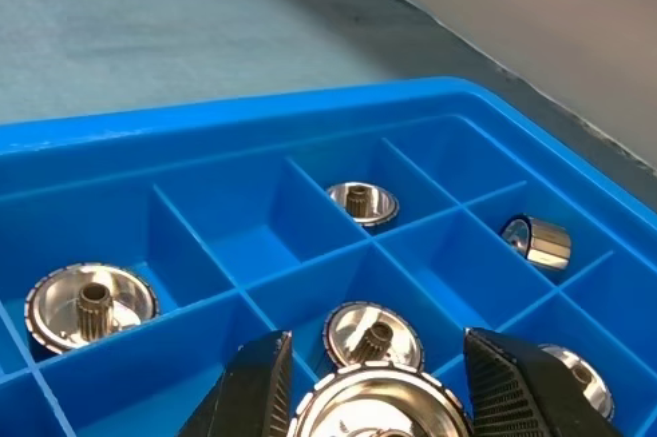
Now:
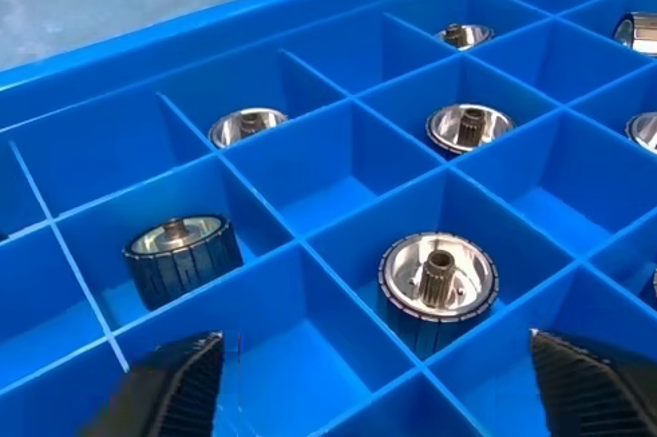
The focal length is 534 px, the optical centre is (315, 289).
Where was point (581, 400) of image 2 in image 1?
on the gripper
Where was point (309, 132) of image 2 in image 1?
[174, 330]
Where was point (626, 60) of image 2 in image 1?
[527, 276]
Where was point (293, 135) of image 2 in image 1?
[151, 335]
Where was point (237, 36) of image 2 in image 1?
[88, 169]
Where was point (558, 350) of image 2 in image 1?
on the gripper
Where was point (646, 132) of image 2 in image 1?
hidden
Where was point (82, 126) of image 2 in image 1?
out of view
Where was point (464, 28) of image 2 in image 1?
[366, 193]
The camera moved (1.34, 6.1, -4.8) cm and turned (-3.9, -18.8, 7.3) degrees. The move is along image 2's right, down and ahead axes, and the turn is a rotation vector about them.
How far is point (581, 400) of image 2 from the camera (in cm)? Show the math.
Same point in image 1: it moves with the camera, so can't triangulate
Depth by eye ≈ 8.4 cm
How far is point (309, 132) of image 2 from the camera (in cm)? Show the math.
Same point in image 1: (174, 330)
Lens distortion: small
Without the rotation = (174, 330) rotated by (3.9, 18.8, -7.3) degrees = (356, 299)
Shift in y = 299 − 132 = 167 px
Pixels from centre = 299 − 289 = 10 px
Depth = (focal length × move down − pixels from centre × move ahead) / shift = (534 × 6.1 − 10 × (-4.8)) / 167 = (3257.4 − (-48)) / 167 = 3305.4 / 167 = 19.8 cm
